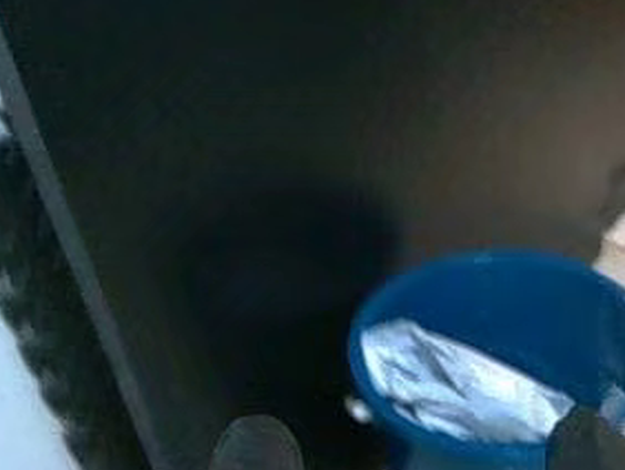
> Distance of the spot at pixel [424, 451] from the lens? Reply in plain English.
Approximately 78.7 centimetres.
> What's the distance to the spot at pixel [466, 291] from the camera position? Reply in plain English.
96.3 centimetres.
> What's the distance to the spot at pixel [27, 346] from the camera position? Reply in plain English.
It's 76.6 centimetres away.
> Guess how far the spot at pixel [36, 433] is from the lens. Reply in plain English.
Approximately 81.6 centimetres.
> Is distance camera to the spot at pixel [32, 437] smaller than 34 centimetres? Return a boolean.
false
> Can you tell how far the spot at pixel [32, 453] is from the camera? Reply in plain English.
Its depth is about 81.8 centimetres.
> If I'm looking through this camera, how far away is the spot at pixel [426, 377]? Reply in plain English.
About 84.9 centimetres.
